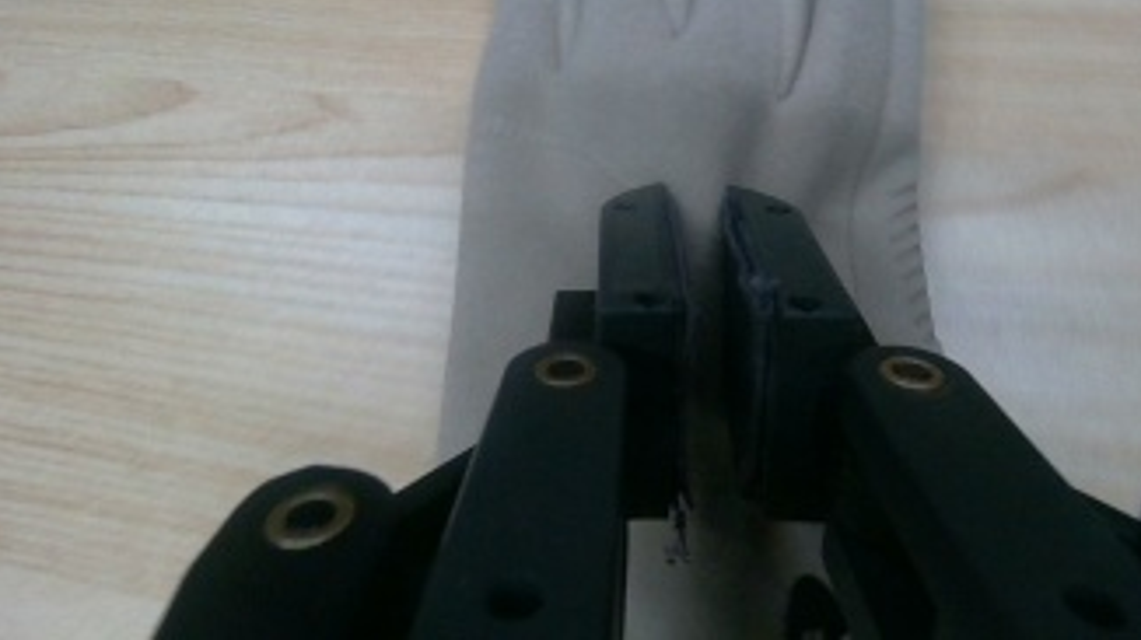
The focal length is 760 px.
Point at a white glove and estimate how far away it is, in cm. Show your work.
Position in the image: (705, 68)
Opposite edges: (471, 133), (919, 119)
Span in the image = √((919 − 471)² + (133 − 119)²) = 448 px
Physical span ≈ 8.3 cm
Distance = focal length × physical span ÷ span in the image = 760 × 8.3 ÷ 448 = 14.1 cm
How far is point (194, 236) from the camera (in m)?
0.15
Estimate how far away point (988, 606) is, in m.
0.05
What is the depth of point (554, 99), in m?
0.15
